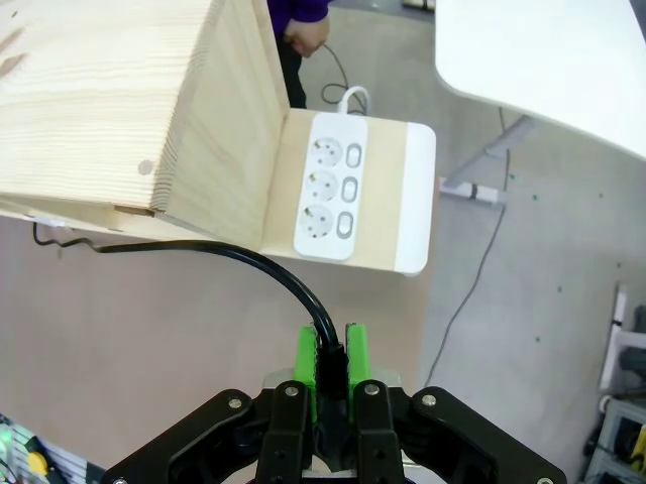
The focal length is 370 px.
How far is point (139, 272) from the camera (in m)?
0.497
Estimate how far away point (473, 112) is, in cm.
151.2
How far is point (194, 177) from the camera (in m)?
0.210
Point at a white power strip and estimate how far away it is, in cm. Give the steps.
Location: (333, 176)
Opposite edges: (302, 181), (361, 191)
Span in the image = sqrt((361 - 302)^2 + (191 - 181)^2) = 60 px
Actual span: about 6.9 cm
Depth = focal length * actual span / span in the image = 370 * 6.9 / 60 = 42.5 cm
